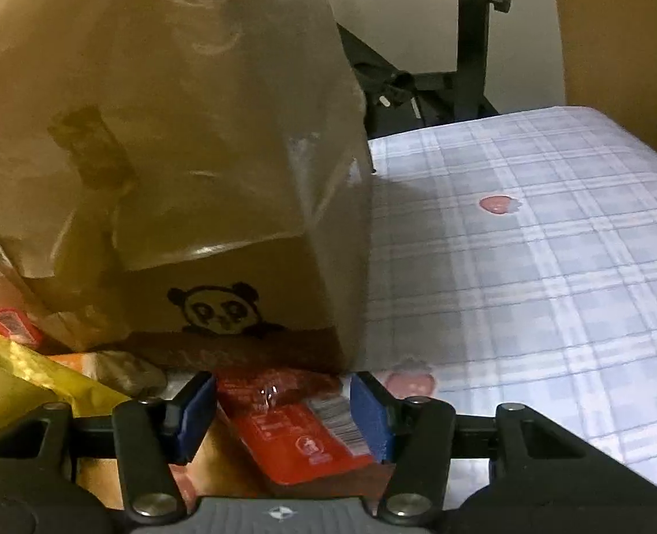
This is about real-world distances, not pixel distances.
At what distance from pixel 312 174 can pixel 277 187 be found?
0.067ft

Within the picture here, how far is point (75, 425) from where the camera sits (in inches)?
3.16

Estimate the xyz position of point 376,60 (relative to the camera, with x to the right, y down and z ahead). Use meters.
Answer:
(0.123, -0.490, 0.948)

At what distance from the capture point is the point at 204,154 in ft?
0.458

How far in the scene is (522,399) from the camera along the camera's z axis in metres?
0.172

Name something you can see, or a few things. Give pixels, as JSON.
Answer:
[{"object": "red packet", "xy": [297, 425]}]

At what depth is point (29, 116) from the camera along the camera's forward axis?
0.435ft

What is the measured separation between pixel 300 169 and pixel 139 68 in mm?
66

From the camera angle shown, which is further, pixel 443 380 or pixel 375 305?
pixel 375 305

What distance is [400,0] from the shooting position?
1.052 m

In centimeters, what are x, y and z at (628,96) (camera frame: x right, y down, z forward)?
(34.5, -19.1, 37.4)

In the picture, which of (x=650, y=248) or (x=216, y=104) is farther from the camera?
(x=650, y=248)

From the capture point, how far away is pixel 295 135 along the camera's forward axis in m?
0.149

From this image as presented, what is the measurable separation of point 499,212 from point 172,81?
0.230 m

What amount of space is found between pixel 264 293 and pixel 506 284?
0.444 ft

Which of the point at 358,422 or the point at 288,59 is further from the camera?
the point at 288,59

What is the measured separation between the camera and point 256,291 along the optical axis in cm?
18.0

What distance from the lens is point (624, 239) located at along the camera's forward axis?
0.227 m
